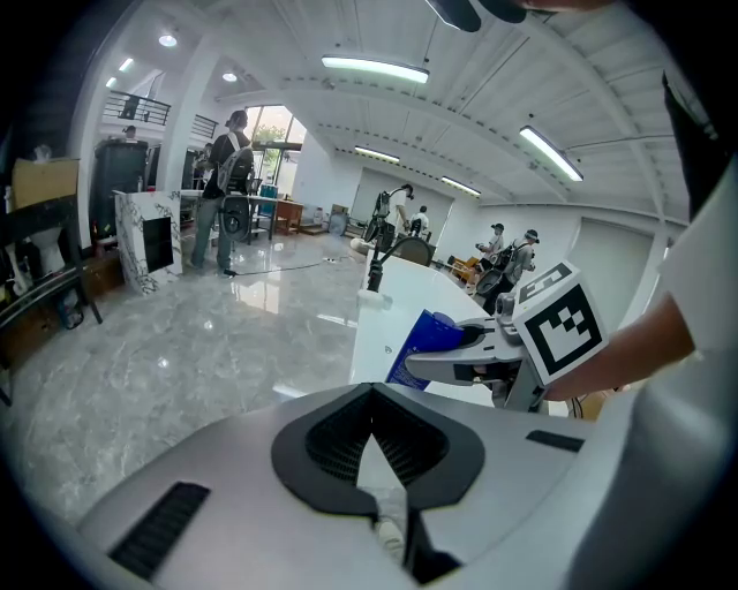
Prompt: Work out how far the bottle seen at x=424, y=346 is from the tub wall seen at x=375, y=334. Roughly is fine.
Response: ~0.27 m

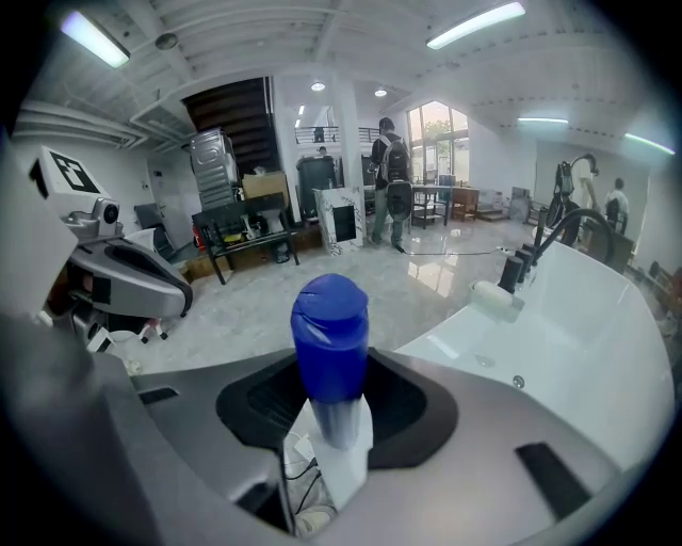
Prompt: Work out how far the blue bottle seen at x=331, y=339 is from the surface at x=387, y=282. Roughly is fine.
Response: ~1.43 m

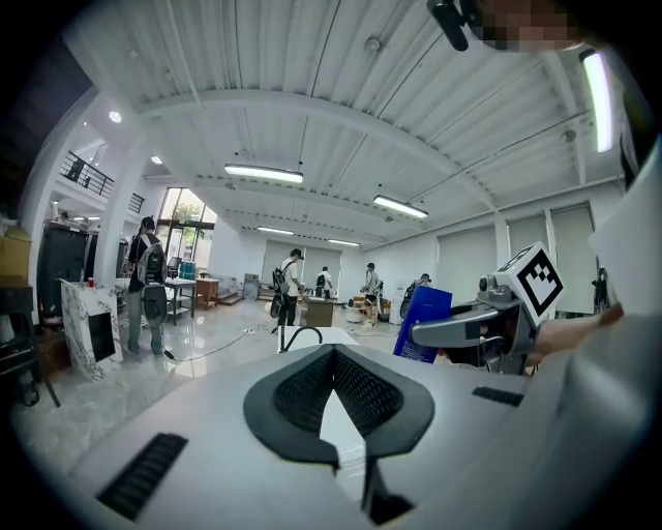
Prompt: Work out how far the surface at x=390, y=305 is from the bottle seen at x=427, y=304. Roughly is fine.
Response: ~4.98 m

